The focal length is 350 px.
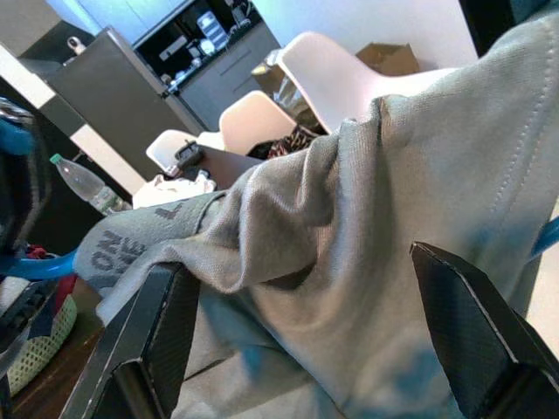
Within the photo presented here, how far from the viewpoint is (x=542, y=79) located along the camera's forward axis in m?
0.099

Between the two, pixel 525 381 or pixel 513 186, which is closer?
pixel 525 381

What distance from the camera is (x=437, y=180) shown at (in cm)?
11.2

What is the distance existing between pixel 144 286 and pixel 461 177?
0.323 feet

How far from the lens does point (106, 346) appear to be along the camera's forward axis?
7.1 centimetres

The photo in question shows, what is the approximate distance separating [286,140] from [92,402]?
3.347 feet

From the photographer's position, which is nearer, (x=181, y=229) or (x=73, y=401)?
(x=73, y=401)

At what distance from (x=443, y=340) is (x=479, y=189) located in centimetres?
4.9

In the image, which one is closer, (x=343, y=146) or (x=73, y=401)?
(x=73, y=401)

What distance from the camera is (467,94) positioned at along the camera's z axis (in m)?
0.104

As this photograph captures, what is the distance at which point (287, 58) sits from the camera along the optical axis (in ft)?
3.444

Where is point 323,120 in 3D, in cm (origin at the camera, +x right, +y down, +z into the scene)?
(13.2, -25.0, 104.4)

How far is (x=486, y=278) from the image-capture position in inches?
3.30

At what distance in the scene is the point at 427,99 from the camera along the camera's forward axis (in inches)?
4.14

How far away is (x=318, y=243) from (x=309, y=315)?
2.4 cm

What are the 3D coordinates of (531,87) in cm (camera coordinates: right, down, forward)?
(7.3, -3.3, 10.1)

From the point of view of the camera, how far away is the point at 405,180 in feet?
0.370

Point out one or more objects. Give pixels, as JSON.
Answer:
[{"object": "grey fabric", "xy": [349, 263]}]
